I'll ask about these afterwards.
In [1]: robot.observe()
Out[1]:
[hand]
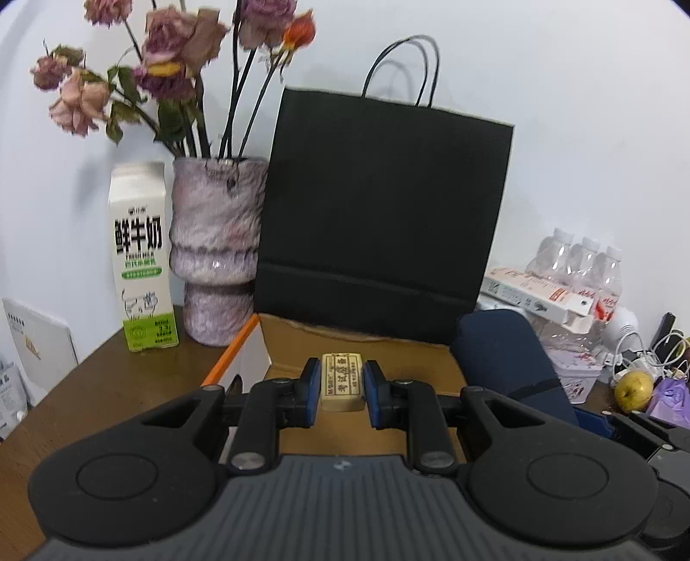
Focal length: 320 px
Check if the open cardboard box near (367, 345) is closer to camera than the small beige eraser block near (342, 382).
no

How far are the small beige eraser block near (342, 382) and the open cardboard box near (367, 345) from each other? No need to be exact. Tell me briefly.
Somewhere around 241 millimeters.

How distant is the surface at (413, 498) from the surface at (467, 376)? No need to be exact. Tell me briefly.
I get 151 millimeters.

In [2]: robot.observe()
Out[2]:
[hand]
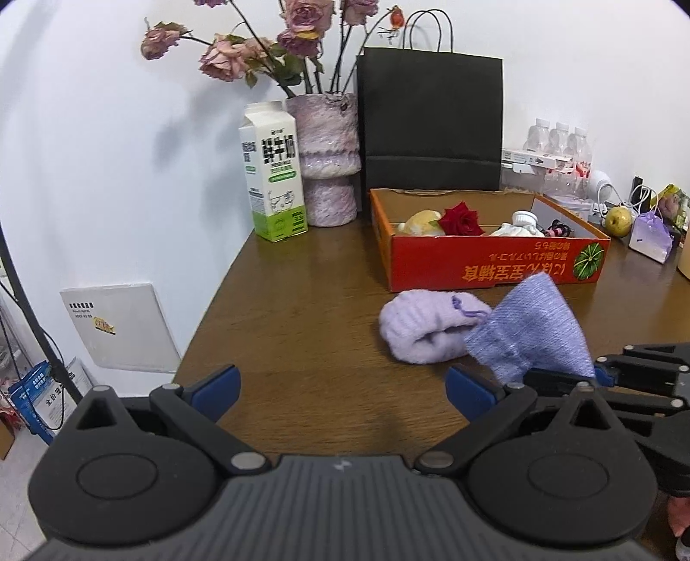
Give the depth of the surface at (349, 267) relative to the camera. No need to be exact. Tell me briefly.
Close to 441 millimeters.

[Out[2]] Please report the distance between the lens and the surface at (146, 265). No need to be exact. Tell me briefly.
Approximately 739 millimeters.

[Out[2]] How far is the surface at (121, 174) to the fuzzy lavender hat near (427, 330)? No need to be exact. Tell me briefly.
773 millimeters or so.

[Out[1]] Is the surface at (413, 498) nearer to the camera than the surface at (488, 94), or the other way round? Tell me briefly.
The surface at (413, 498).

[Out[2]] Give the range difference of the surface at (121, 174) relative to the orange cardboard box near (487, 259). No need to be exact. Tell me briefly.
by 265 millimeters

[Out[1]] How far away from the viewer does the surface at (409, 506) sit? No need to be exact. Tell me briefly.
Maybe 46 millimeters.

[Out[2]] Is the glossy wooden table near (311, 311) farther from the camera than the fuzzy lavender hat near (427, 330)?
yes

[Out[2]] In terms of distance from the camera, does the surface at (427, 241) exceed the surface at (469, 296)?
yes

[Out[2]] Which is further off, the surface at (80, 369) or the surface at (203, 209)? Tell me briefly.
The surface at (80, 369) is farther.

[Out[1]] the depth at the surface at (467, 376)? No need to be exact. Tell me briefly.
I'd say 183 millimeters.

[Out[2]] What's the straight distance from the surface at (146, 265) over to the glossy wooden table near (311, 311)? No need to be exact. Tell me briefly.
That's roughly 625 millimeters.

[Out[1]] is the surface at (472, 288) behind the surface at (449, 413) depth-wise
yes

